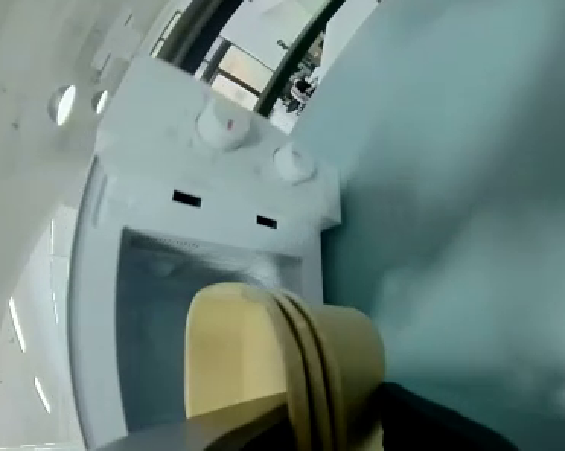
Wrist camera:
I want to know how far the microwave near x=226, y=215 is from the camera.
Looks like 20.5cm.
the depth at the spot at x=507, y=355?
Looks like 11.4cm.
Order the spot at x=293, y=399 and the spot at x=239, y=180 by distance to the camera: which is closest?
That's the spot at x=293, y=399.
